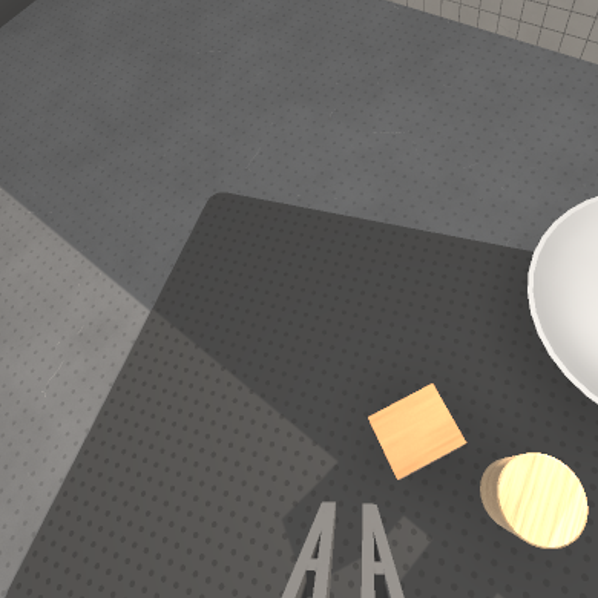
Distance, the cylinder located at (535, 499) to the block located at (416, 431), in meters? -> 0.062 m
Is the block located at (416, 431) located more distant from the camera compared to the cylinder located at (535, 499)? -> yes
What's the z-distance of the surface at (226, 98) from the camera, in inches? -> 16.4 in
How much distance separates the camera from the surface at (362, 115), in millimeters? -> 368 mm
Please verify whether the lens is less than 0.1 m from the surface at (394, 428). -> no
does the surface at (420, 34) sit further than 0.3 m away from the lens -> yes
